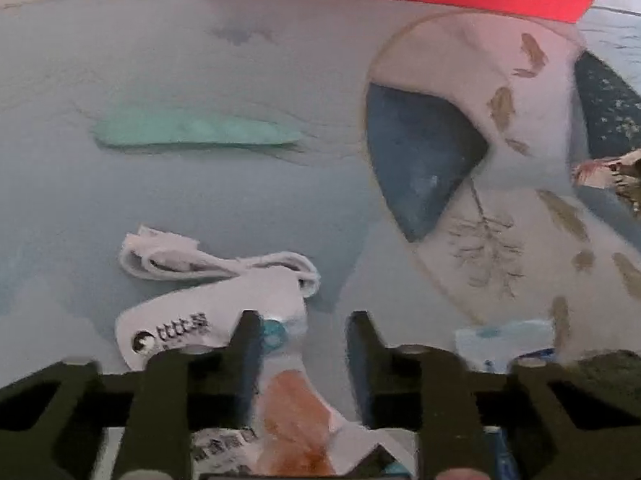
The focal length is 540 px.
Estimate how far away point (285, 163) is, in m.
0.244
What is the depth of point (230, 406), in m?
0.089
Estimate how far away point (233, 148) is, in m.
0.242
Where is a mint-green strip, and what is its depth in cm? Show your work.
Location: (195, 133)
Edges: (94, 128), (290, 128)
Span in pixels = 290 - 94 = 196 px
True span ~ 9.1 cm
Depth = focal length * true span / span in pixels = 540 * 9.1 / 196 = 25.1 cm
